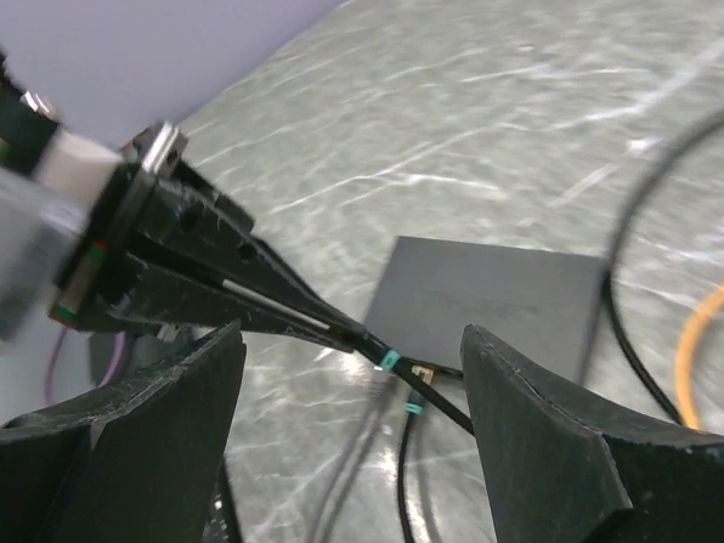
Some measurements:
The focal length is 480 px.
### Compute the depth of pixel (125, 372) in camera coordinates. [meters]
About 0.487 meters.

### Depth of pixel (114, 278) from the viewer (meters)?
About 0.161 meters.

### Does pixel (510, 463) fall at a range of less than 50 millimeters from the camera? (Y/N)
N.

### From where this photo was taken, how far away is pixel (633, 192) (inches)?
About 14.0 inches.

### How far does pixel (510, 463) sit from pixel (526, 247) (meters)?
About 0.298 meters.

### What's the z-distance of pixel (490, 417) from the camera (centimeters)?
About 11.1 centimeters.

